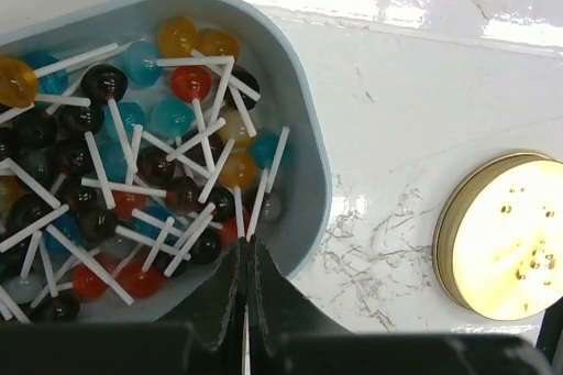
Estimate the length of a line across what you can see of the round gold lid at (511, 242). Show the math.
Physical size: about 7.9 cm
Opposite edges: (477, 311), (552, 161)
Apparent size = sqrt((552 - 477)^2 + (311 - 161)^2) = 168 px
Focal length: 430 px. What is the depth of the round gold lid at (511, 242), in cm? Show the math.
Distance = focal length * physical size / apparent size = 430 * 7.9 / 168 = 20.2 cm
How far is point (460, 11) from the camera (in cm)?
18.1
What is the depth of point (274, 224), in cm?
17.4
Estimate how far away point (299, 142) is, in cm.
16.0
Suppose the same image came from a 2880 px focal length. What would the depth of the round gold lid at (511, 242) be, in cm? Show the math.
Distance = focal length * physical size / apparent size = 2880 * 7.9 / 168 = 135.4 cm
